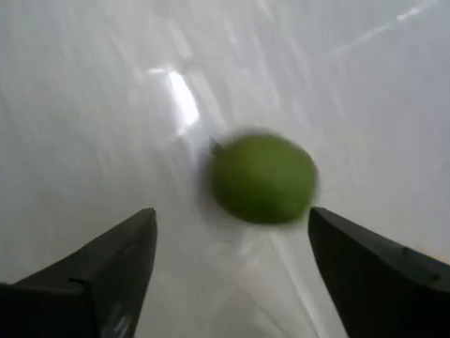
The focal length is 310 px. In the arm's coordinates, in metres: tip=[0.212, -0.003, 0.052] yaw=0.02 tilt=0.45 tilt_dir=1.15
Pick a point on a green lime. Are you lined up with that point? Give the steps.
Green lime: pixel (262, 176)
Where the gripper would land: (194, 206)
Offset right in the picture ≈ 0.026 m
Offset up in the picture ≈ 0.017 m
Picture right, in the arm's axes = (cos(yaw), sin(yaw)) = (cos(0.02), sin(0.02)) = (1.000, 0.020)
Picture up, in the arm's axes = (-sin(yaw), cos(yaw)) = (-0.020, 1.000)
Move = offset right × picture right + offset up × picture up = 0.026 × (1.000, 0.020) + 0.017 × (-0.020, 1.000) = (0.026, 0.018) m
Target = tip + move = (0.212, -0.003) + (0.026, 0.018) = (0.238, 0.015) m
Length of the move = √(0.026² + 0.018²) = 0.032 m
Lined up (within 0.02 m)? 0.032 ≥ 0.02, so no
